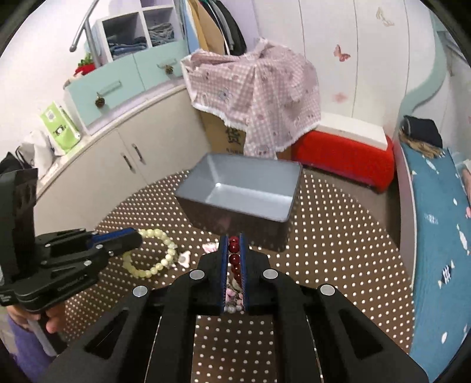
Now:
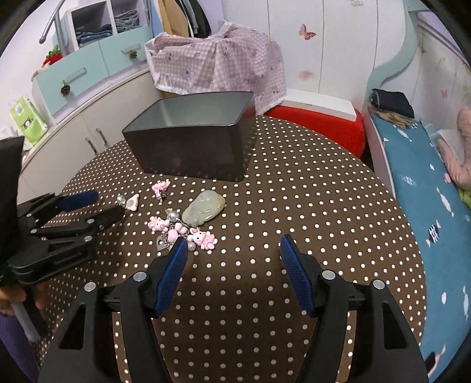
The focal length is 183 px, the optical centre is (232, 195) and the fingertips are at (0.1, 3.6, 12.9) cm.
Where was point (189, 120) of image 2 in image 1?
[237, 183]
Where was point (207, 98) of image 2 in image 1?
[256, 165]
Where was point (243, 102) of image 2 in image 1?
[293, 179]
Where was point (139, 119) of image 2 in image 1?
[190, 178]
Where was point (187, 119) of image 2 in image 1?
[235, 182]
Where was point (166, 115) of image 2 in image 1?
[217, 176]
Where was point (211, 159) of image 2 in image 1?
[257, 227]
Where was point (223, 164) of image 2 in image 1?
[268, 233]
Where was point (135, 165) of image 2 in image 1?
[182, 214]
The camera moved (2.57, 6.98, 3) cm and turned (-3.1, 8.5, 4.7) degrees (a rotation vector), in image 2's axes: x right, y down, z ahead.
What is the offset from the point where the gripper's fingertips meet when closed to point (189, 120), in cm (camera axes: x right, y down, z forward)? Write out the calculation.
In image 1: (237, 183)
Lens distortion: too large to triangulate
Estimated depth ≈ 20.4 cm
Right of the camera ≈ -5.2 cm
Down from the camera ≈ -9.1 cm
Offset = (right, down, depth) - fingertips = (-5.2, -9.1, 20.4) - (0.1, 3.6, 12.9) = (-5.3, -12.7, 7.5) cm
Between the fingers? no
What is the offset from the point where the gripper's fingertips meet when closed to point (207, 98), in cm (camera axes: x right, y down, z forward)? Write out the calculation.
In image 1: (256, 165)
Lens distortion: too large to triangulate
Estimated depth ≈ 21.1 cm
Right of the camera ≈ -3.2 cm
Down from the camera ≈ -12.6 cm
Offset = (right, down, depth) - fingertips = (-3.2, -12.6, 21.1) - (0.1, 3.6, 12.9) = (-3.3, -16.2, 8.2) cm
Between the fingers? no
